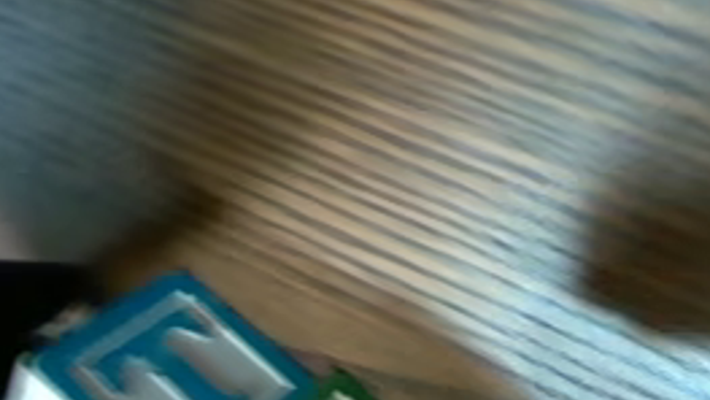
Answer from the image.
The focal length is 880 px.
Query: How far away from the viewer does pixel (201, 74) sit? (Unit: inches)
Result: 5.1
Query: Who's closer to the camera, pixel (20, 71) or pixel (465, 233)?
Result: pixel (465, 233)
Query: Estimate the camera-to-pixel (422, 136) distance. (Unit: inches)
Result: 4.4
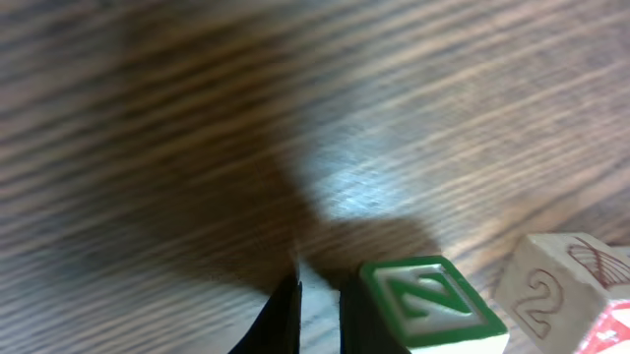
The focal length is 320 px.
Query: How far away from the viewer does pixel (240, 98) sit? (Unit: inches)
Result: 2.8
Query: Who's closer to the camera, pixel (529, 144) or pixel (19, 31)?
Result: pixel (19, 31)
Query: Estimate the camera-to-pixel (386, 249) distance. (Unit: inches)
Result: 3.8
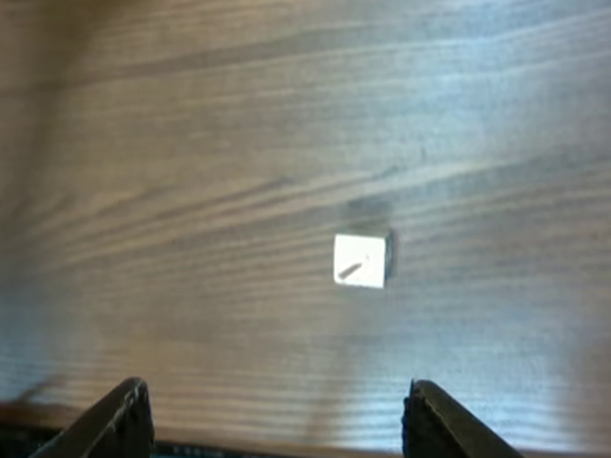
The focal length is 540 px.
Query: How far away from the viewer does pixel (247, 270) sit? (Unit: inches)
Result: 15.3
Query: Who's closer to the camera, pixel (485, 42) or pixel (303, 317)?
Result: pixel (485, 42)
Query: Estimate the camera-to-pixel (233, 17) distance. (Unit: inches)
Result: 14.1
